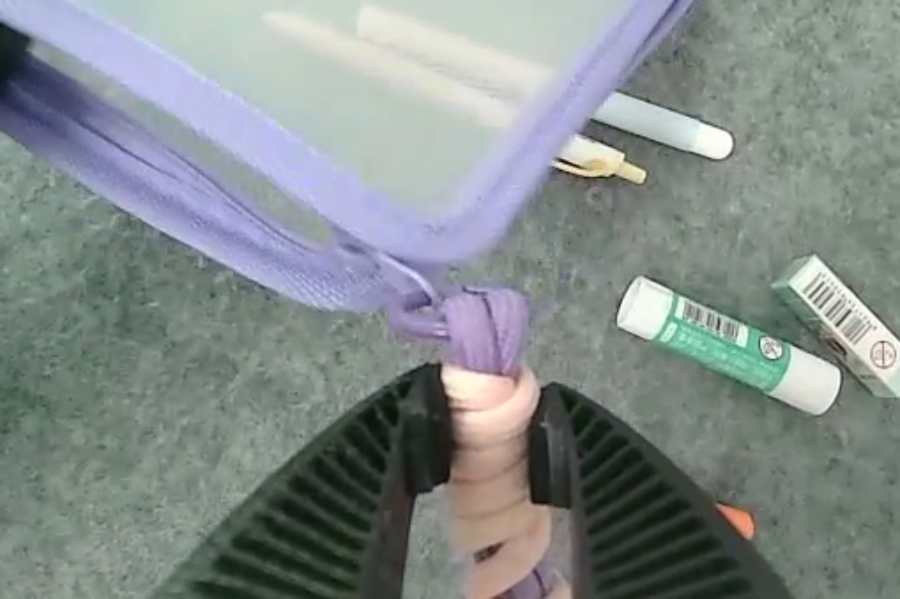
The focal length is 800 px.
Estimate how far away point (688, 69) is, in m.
0.304
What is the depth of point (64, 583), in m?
0.258
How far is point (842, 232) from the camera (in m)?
0.308
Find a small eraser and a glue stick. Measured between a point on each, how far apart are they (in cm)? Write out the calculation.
Small eraser: pixel (810, 288), depth ≈ 28.8 cm
Glue stick: pixel (655, 313), depth ≈ 27.5 cm
Difference across the image ≈ 5.8 cm
Depth difference = 28.8 - 27.5 = 1.3 cm
Total distance = sqrt(difference across the image^2 + depth difference^2) = sqrt(5.8^2 + 1.3^2) = 5.9 cm
